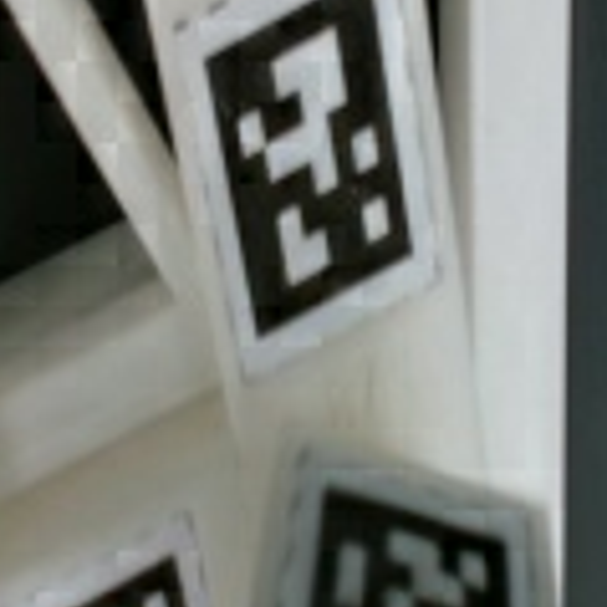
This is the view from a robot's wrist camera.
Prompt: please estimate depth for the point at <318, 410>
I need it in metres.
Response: ~0.104 metres

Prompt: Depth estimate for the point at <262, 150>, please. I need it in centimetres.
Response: ~9.8 centimetres

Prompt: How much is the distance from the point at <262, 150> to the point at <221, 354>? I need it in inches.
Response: ~0.6 inches

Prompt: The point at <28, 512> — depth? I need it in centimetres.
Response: ~11.0 centimetres

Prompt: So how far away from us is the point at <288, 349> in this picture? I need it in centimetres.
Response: ~10.2 centimetres

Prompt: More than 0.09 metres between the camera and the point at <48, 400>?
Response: yes

